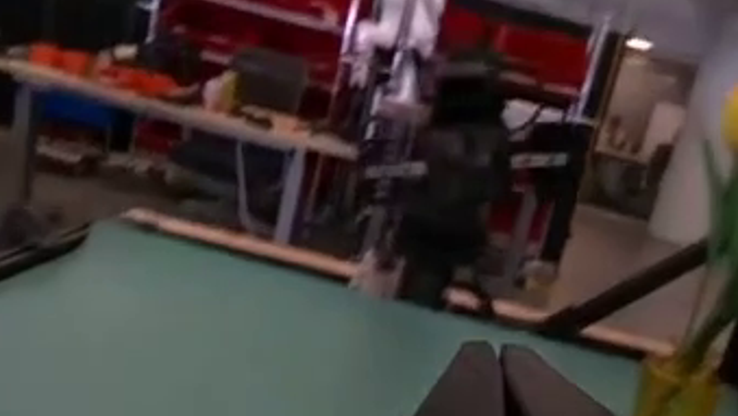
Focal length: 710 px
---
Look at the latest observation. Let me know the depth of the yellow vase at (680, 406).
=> about 22.9 inches
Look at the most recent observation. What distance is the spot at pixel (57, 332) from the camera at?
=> about 23.0 inches
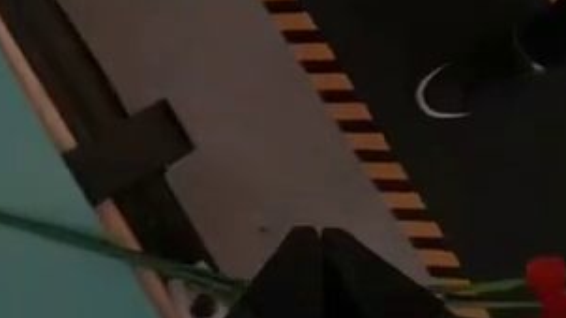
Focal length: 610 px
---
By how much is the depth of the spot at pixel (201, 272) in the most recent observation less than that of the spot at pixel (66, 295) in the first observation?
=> 15.9 inches
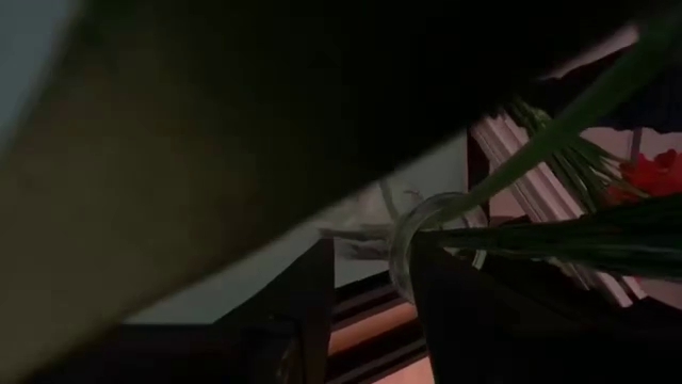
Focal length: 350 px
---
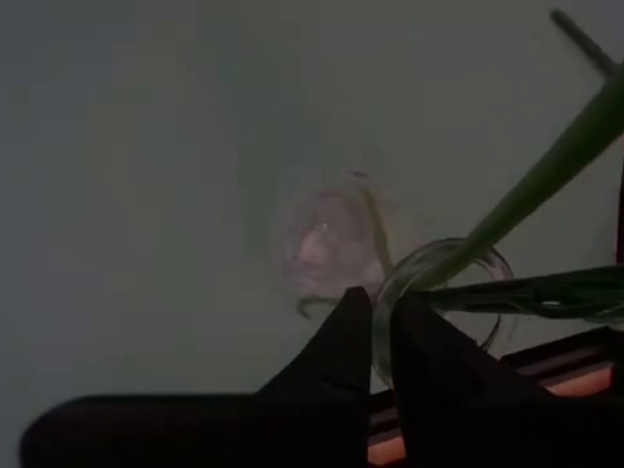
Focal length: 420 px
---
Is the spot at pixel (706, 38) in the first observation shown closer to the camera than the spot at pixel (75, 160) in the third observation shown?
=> no
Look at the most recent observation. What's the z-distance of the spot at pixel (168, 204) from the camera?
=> about 7.3 inches
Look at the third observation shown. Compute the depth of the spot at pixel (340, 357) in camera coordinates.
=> about 9.6 inches
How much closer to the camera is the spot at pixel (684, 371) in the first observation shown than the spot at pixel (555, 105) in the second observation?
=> 20.5 inches
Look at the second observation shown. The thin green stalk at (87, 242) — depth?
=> about 9.9 inches
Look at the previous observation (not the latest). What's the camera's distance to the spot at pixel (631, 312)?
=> about 6.7 inches
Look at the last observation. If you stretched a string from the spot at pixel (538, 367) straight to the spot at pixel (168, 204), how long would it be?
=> about 8.9 inches
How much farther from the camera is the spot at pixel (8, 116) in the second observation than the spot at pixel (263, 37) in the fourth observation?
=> 3.0 inches
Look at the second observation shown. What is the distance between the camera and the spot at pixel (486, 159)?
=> about 43.3 inches
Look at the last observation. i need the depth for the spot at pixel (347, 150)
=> about 7.7 inches
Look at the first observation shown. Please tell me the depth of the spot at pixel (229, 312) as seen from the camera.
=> about 27.3 inches
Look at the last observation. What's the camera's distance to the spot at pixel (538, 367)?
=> about 9.5 inches
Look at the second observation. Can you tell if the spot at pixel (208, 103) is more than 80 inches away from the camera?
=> no
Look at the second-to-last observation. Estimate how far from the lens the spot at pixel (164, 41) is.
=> about 6.2 inches
